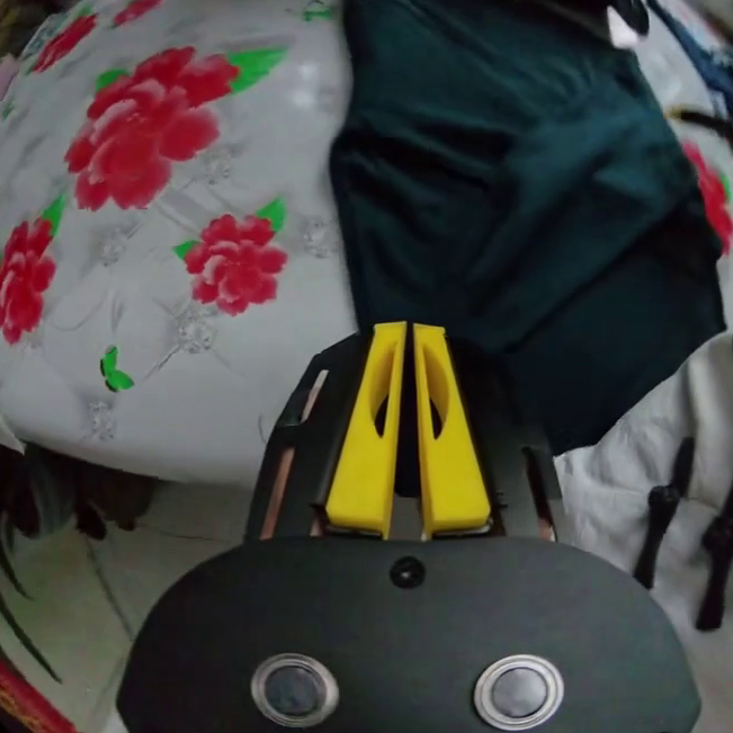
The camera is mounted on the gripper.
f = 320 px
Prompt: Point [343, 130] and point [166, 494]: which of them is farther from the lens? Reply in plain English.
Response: point [166, 494]

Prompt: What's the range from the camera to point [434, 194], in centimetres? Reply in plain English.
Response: Roughly 24.7 cm.

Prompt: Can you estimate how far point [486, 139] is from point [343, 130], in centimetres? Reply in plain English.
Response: 13.8 cm

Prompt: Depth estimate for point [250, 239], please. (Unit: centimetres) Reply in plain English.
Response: Maybe 24.6 cm.

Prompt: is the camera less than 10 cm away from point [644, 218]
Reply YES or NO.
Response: NO

